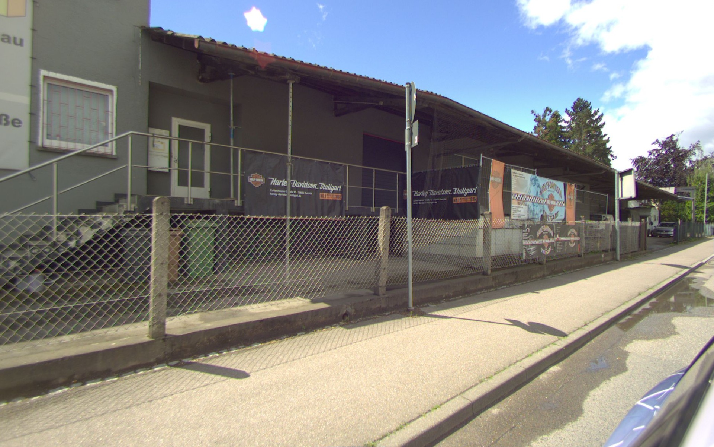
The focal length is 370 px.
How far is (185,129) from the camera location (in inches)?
414

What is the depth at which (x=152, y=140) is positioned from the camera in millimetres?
8460

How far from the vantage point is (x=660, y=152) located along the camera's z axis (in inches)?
2579

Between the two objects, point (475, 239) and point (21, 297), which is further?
point (475, 239)

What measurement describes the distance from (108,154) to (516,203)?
10340 millimetres

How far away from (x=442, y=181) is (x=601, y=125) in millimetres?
66627

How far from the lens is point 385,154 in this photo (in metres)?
13.5

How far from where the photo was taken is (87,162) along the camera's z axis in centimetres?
734

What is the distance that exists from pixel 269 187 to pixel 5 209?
183 inches

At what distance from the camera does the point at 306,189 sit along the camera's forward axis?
878 centimetres

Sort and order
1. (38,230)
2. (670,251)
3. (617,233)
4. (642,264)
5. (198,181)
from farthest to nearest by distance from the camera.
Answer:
(670,251), (617,233), (642,264), (198,181), (38,230)

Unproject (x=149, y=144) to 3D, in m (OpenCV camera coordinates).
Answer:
(-4.63, -1.63, 8.42)

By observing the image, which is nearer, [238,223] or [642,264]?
[238,223]

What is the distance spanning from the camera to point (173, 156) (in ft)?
29.2

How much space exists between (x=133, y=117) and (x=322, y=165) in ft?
13.8

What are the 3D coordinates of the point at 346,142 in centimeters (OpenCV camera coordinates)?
(-17, -238, 1186)

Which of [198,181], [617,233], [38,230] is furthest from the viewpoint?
[617,233]

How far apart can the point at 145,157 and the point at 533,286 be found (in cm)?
900

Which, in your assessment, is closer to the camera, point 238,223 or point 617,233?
point 238,223

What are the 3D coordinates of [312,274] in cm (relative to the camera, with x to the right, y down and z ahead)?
(-80, 109, 756)

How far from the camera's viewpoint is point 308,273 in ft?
25.2

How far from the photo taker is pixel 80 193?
286 inches

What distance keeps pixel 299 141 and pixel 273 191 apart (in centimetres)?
293
